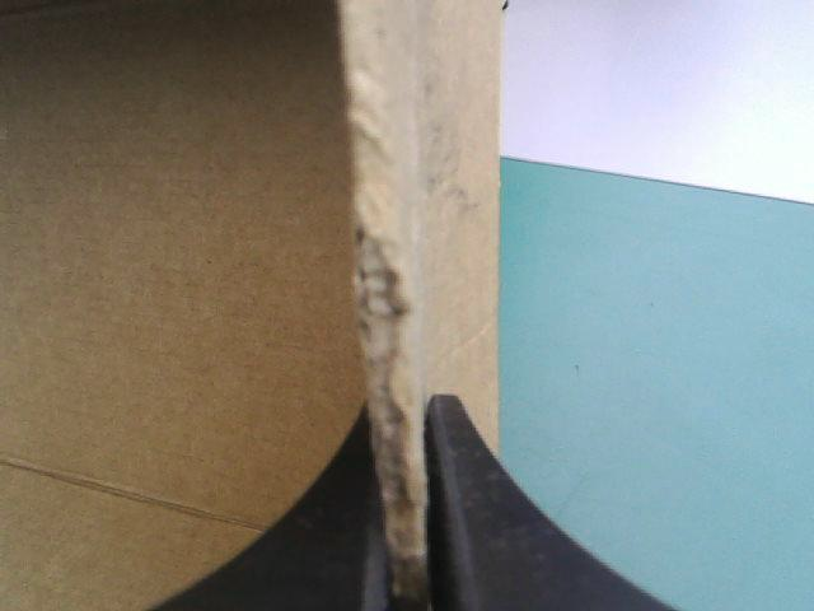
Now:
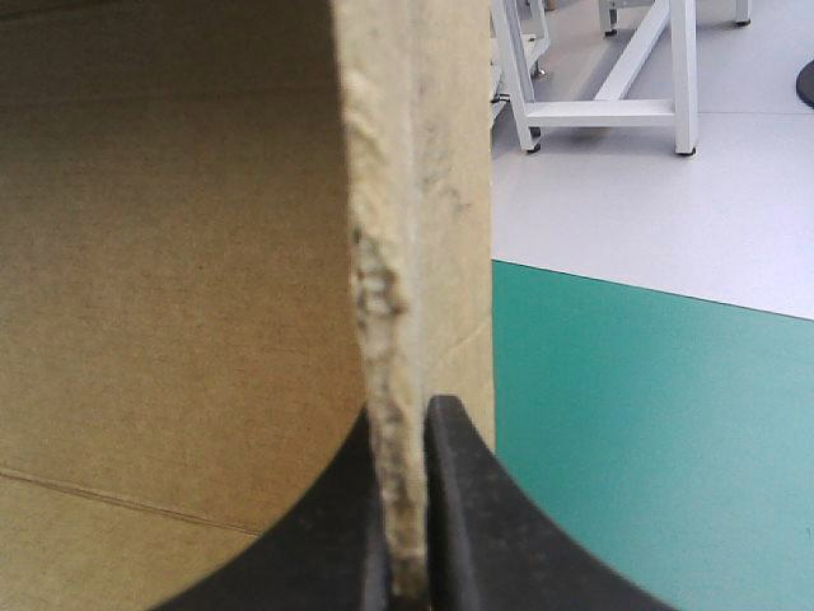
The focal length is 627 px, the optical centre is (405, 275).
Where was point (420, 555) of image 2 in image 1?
moved
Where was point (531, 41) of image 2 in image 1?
out of view
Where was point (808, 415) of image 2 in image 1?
[586, 258]
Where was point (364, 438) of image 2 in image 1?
on the gripper
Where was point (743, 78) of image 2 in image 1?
out of view
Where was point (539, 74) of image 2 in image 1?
out of view
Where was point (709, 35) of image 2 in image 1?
out of view
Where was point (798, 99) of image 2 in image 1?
out of view
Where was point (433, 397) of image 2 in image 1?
moved
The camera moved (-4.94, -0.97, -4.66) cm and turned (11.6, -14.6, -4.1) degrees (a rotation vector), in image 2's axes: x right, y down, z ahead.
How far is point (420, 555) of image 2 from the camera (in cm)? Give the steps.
Same point in image 1: it moved, so can't triangulate
Depth by eye ~ 9.6 cm
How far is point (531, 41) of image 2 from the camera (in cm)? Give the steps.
Same point in image 1: out of view, so can't triangulate
Depth by eye ~ 292.6 cm
